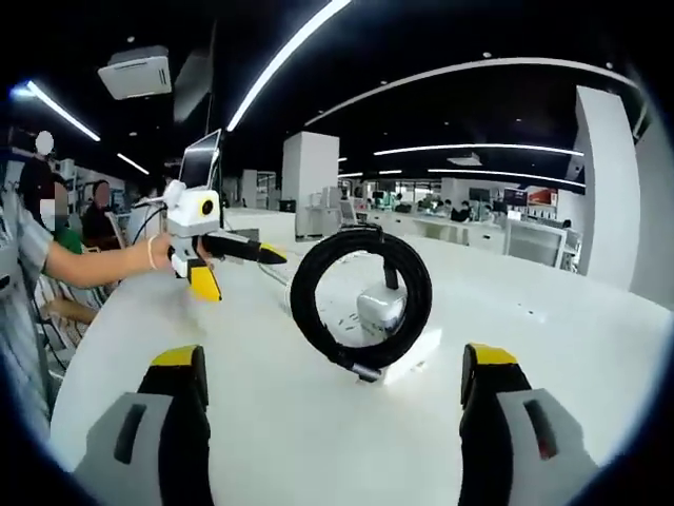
Query: If I'm looking through this camera, how far away is the spot at pixel (350,352)? A rough figure will do. Answer in a sentence.
Result: The depth is 14 cm.
Query: camera to the spot at pixel (438,394) distance pls
A rough figure will do. Answer in a sentence.
Result: It's about 15 cm away.
Query: Which lies at the greater depth: the spot at pixel (507,232) or the spot at pixel (407,207)? Tell me briefly.
Result: The spot at pixel (407,207), by depth.
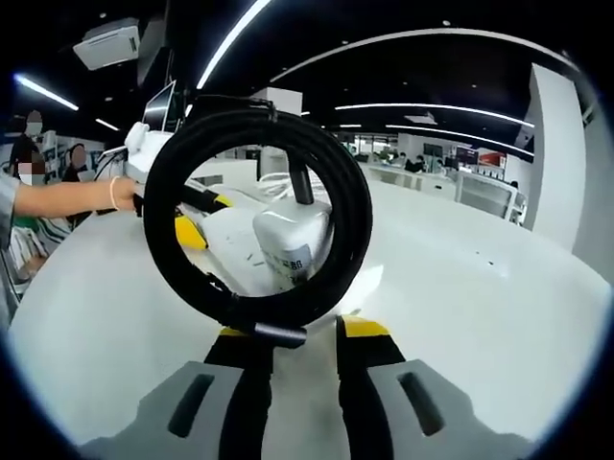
Query: If I'm looking through this camera, how far away is the spot at pixel (149,168)? A rough figure will do. Answer in a sentence.
Result: The depth is 19 cm.
Query: camera to the spot at pixel (269,336) distance pls
A rough figure will do. Answer in a sentence.
Result: It's about 7 cm away.
Query: Which lies at the greater depth: the spot at pixel (320,245) or the spot at pixel (237,182)? Tell me briefly.
Result: The spot at pixel (237,182), by depth.
